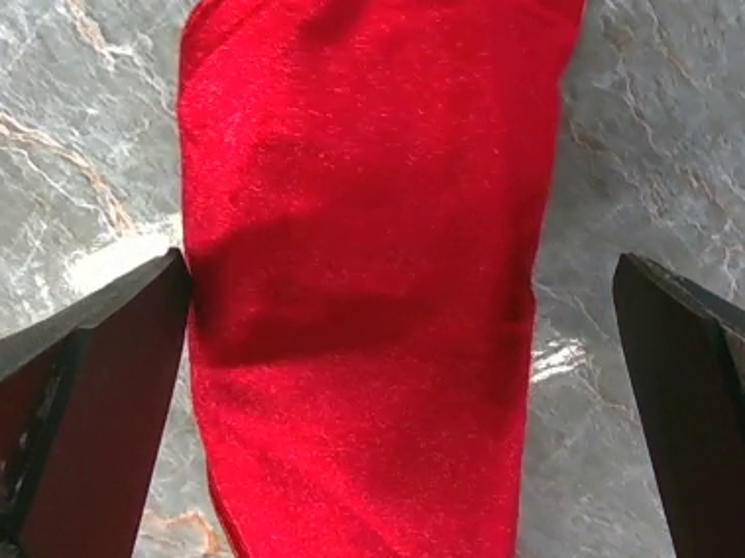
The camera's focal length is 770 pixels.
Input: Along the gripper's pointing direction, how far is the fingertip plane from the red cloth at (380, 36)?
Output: about 0.033 meters
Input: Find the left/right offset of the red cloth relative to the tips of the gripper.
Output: left: 0.003 meters
